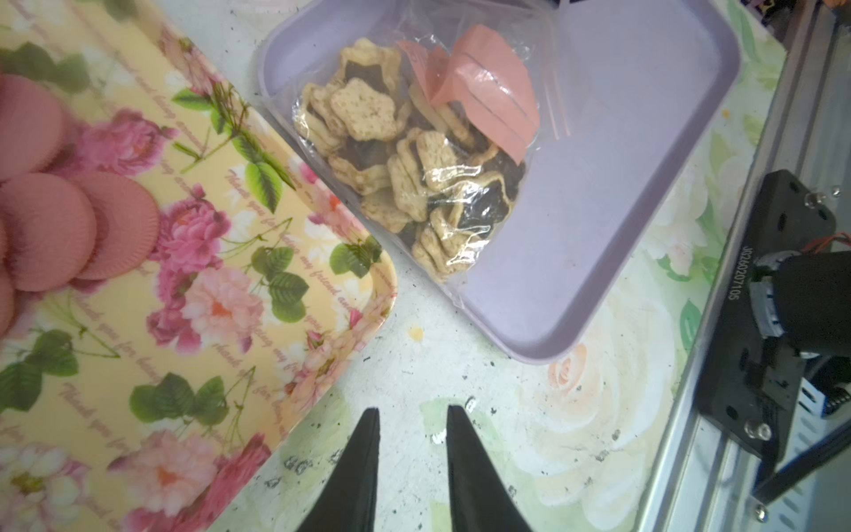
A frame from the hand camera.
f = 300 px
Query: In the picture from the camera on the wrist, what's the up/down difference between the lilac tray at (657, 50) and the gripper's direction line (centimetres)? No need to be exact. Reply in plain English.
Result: Measured in the wrist cam image, the lilac tray at (657, 50)'s vertical distance from the end effector's aim line is 12 cm up.
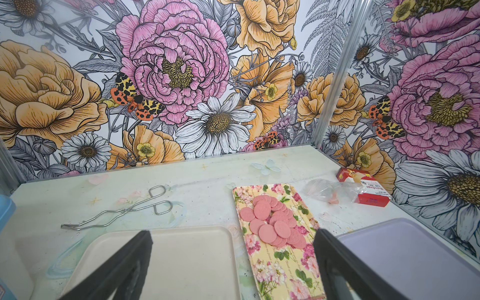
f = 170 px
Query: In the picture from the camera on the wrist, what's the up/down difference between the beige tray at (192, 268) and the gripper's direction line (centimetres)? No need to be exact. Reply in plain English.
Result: Measured in the wrist cam image, the beige tray at (192, 268)'s vertical distance from the end effector's aim line is 28 cm down.
